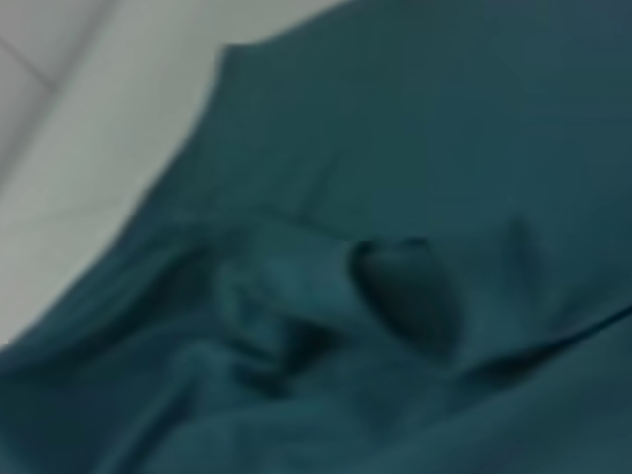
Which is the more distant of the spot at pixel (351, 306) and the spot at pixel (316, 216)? In terms of distance to the camera, between the spot at pixel (351, 306) and the spot at pixel (316, 216) the larger belongs to the spot at pixel (316, 216).
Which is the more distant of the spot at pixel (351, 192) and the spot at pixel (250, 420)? In terms of distance to the camera, between the spot at pixel (351, 192) and the spot at pixel (250, 420) the larger belongs to the spot at pixel (351, 192).
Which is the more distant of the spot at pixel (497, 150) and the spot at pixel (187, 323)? In terms of distance to the camera, between the spot at pixel (497, 150) and the spot at pixel (187, 323) the larger belongs to the spot at pixel (187, 323).
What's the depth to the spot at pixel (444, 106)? From the lens, the spot at pixel (444, 106) is about 56.0 cm away.
